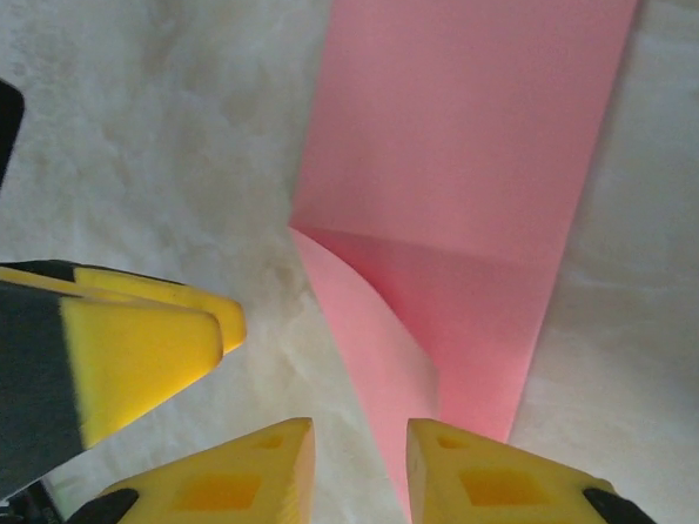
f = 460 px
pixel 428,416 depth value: 14.3 cm
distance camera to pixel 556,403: 11.7 cm
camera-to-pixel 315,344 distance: 17.4 cm
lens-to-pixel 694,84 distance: 9.6 cm
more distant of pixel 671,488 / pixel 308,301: Pixel 308,301
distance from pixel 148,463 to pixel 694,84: 30.3 cm
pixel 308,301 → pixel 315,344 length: 1.7 cm
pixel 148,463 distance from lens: 27.1 cm
